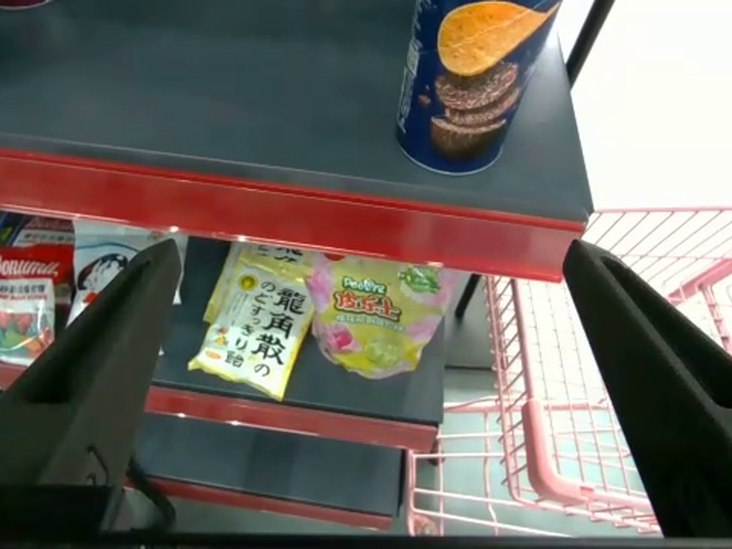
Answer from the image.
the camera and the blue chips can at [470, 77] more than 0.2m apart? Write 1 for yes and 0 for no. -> 1
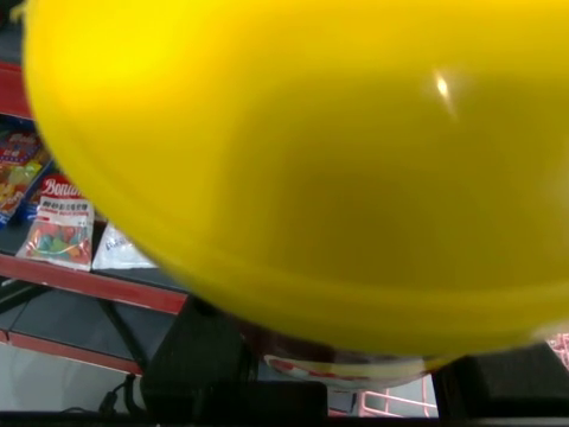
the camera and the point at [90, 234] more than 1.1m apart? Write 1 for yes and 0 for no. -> 0
